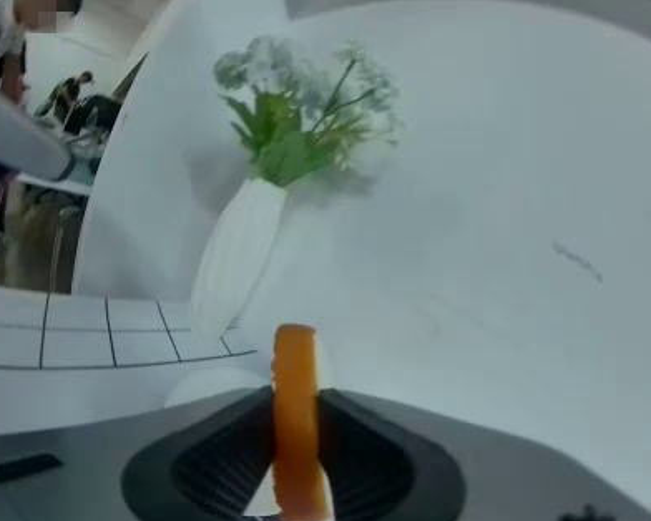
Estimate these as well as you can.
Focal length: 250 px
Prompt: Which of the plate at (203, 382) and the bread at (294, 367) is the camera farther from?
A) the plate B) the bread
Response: A

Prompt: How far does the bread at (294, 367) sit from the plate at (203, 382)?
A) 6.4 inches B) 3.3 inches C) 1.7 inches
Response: A

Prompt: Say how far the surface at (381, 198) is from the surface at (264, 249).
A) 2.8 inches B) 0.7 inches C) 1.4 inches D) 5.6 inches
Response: D

